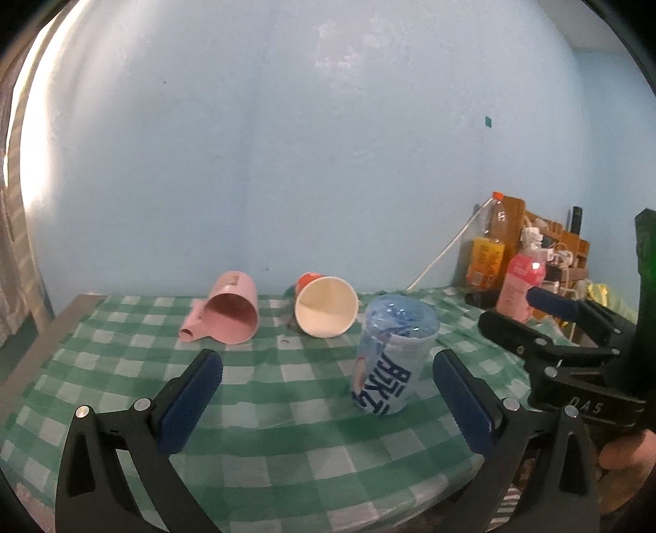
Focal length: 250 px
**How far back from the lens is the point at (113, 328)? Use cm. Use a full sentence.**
The depth of the point at (113, 328) is 26.7 cm.

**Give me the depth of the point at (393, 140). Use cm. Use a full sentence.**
From the lens, the point at (393, 140) is about 43.9 cm away.

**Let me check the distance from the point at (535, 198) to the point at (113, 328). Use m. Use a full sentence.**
In the real scene, the point at (535, 198) and the point at (113, 328) are separated by 1.213 m, point to point.

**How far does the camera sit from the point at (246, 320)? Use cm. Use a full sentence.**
The camera sees the point at (246, 320) at a depth of 34.9 cm.

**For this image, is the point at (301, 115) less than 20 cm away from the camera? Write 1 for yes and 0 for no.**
0

